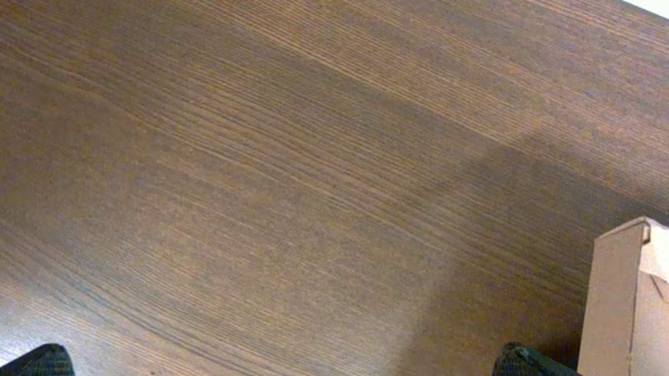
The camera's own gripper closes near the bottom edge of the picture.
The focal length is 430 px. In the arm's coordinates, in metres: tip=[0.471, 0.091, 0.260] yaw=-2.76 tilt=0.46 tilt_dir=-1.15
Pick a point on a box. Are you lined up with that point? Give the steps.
Box: at (645, 352)
Going straight down, the gripper lands at: (292, 254)
Gap right in the image ≈ 0.240 m
Gap up in the image ≈ -0.057 m
Image right, in the arm's axes = (cos(yaw), sin(yaw)) = (cos(-2.76), sin(-2.76)) = (-0.928, -0.372)
Image up, in the arm's axes = (-sin(yaw), cos(yaw)) = (0.372, -0.928)
Move = gap right × image right + gap up × image up = 0.240 × (-0.928, -0.372) + (-0.057) × (0.372, -0.928) = (-0.244, -0.036) m
Goal = tip + move = (0.471, 0.091) + (-0.244, -0.036) = (0.227, 0.055) m
Distance to move = √((-0.244)² + (-0.036)²) = 0.247 m
Lined up (within 0.02 m)? 0.247 ≥ 0.02, so no
